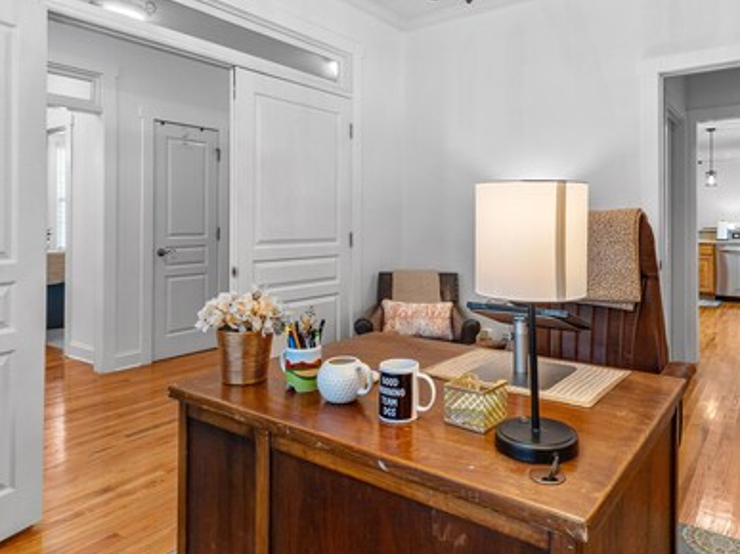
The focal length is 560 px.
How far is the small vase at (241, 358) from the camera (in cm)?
150.0
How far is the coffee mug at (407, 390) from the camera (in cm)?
124.2
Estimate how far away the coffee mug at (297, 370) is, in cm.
145.3
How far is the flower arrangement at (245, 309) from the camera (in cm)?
150.4
